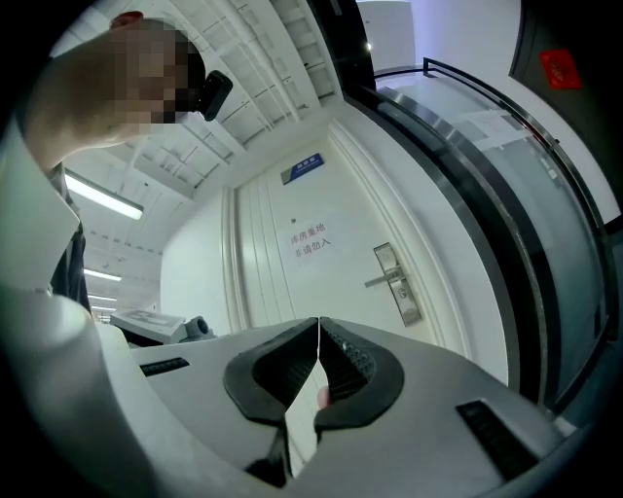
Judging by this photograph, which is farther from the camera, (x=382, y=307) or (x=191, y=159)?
(x=191, y=159)

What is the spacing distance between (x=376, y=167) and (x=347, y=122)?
519 mm

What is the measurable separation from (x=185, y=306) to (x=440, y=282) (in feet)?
5.237

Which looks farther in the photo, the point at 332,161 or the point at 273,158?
the point at 273,158

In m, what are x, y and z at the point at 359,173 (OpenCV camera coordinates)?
(0.226, -0.363, 0.656)

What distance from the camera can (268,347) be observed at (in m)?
0.063

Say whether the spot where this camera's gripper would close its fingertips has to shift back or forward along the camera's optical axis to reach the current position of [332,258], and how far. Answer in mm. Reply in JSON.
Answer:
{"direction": "forward", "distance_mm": 520}

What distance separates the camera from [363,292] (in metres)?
0.542

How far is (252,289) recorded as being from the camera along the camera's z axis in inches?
29.32

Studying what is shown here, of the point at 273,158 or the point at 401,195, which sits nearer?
the point at 401,195

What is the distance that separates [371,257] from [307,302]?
0.332 metres

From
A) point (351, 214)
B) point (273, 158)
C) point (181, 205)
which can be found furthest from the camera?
point (181, 205)

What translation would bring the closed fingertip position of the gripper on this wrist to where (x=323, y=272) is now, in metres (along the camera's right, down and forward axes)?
(0.051, 0.054, 0.517)

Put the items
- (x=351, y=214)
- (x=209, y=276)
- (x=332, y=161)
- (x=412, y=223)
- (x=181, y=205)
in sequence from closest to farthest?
(x=412, y=223) < (x=351, y=214) < (x=332, y=161) < (x=209, y=276) < (x=181, y=205)

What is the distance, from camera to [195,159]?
1.152m

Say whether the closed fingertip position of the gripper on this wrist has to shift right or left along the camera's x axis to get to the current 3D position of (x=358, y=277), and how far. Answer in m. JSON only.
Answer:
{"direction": "right", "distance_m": 0.187}

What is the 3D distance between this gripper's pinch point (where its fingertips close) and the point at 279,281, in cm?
61.6

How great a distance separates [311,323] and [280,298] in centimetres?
62.8

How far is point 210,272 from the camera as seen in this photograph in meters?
0.870

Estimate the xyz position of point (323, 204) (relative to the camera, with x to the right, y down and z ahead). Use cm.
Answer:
(5.2, -21.6, 71.5)

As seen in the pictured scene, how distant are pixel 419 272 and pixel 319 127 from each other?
1.084m

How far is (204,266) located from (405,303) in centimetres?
120.5

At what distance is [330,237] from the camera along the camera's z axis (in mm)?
655

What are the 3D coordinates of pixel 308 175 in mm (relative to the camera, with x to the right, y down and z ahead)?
(-31, -424, 808)

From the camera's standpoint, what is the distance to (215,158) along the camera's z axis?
111.3 centimetres

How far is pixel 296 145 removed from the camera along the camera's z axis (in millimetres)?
898

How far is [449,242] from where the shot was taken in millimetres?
438
